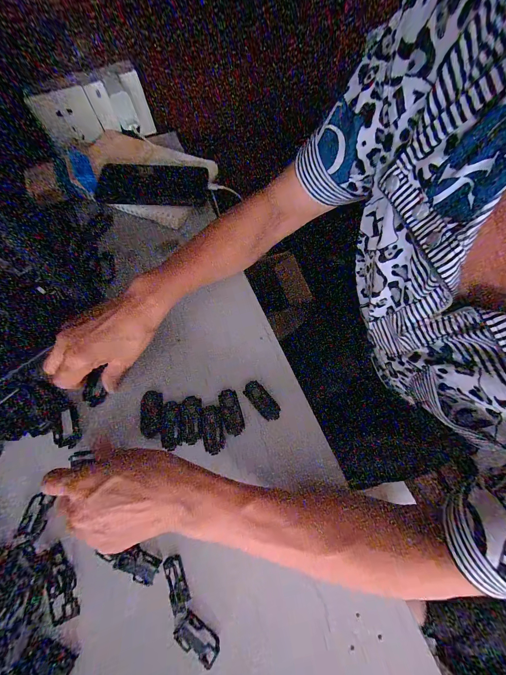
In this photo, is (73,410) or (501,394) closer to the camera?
(501,394)

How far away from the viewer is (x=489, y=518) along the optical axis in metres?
0.181

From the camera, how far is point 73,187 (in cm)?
38.5

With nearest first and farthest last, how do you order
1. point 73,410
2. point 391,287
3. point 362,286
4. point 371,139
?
1. point 371,139
2. point 391,287
3. point 73,410
4. point 362,286

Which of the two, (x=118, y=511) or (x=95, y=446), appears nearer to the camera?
(x=118, y=511)

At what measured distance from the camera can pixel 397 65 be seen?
18.5cm

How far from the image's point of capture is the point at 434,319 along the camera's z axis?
0.236m

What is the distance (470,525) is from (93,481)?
0.285 metres

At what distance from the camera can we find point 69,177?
0.381 m

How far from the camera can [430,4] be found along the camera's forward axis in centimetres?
16.3

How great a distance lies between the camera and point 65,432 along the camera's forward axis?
289mm

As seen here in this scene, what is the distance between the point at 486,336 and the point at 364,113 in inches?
8.07

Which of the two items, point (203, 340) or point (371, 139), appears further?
point (203, 340)

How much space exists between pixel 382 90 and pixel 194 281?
0.978 ft

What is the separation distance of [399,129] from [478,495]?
11.14 inches

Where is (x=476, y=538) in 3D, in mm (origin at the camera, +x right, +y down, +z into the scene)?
(156, 141, 183)

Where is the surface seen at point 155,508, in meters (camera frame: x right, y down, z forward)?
(-0.077, 0.134, 0.204)

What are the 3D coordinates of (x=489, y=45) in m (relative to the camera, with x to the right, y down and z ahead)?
(0.136, -0.167, 0.149)

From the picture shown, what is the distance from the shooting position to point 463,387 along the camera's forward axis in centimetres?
21.5

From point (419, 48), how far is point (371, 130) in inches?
2.10

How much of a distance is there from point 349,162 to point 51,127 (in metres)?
0.494

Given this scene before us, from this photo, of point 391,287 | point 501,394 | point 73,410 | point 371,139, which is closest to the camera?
point 501,394

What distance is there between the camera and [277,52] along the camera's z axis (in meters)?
0.231
